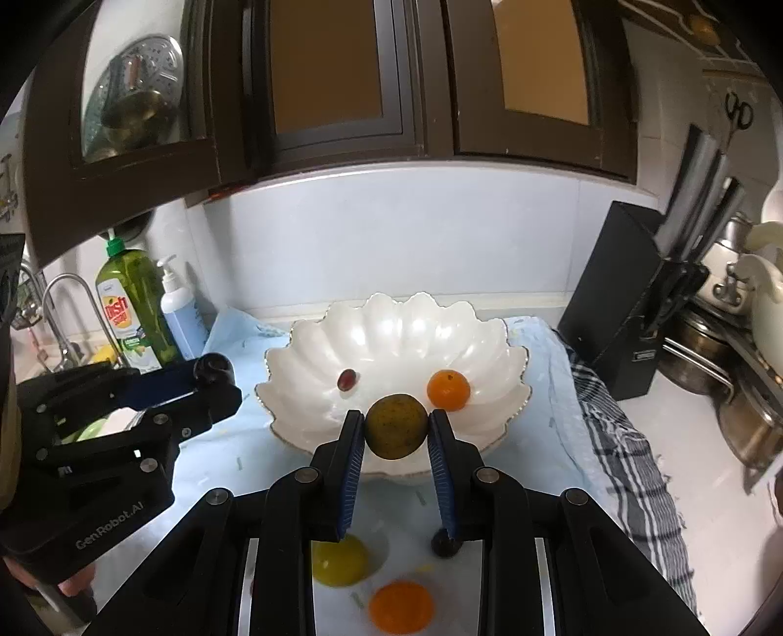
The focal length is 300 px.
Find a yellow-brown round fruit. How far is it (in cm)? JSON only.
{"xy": [395, 422], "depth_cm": 11.3}
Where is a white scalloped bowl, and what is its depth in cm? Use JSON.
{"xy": [392, 343], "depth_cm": 41.9}
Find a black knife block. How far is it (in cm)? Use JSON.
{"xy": [621, 290], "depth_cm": 26.7}
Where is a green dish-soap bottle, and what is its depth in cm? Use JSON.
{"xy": [142, 338], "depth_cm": 35.5}
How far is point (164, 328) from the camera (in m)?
0.386
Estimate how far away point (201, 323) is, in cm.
42.5
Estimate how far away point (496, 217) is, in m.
0.379
